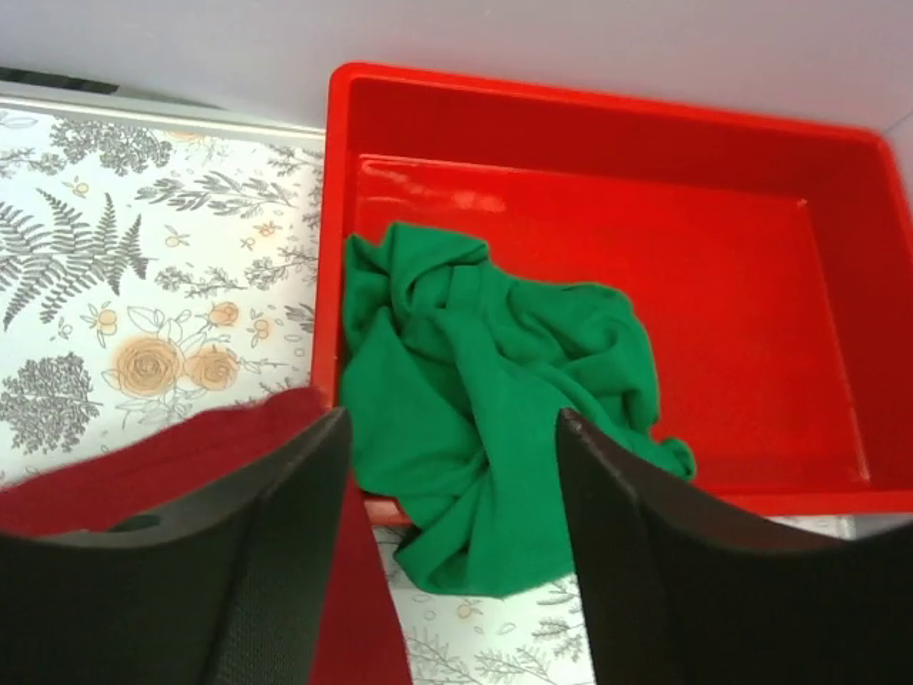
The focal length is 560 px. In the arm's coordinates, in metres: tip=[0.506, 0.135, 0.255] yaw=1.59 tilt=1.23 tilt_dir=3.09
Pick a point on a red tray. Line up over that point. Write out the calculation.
Red tray: pixel (752, 234)
Where the gripper would land: (405, 482)
Gap right in the image ≈ 0.300 m
Gap up in the image ≈ 0.224 m
Image right, in the arm's axes = (cos(yaw), sin(yaw)) = (cos(1.59), sin(1.59)) = (-0.019, 1.000)
Image up, in the arm's axes = (-sin(yaw), cos(yaw)) = (-1.000, -0.019)
Move = gap right × image right + gap up × image up = 0.300 × (-0.019, 1.000) + 0.224 × (-1.000, -0.019) = (-0.230, 0.296) m
Target = tip + move = (0.506, 0.135) + (-0.230, 0.296) = (0.276, 0.431) m
Length of the move = √((-0.230)² + 0.296²) = 0.375 m
Already lined up (within 0.02 m)? 0.375 ≥ 0.02, so no
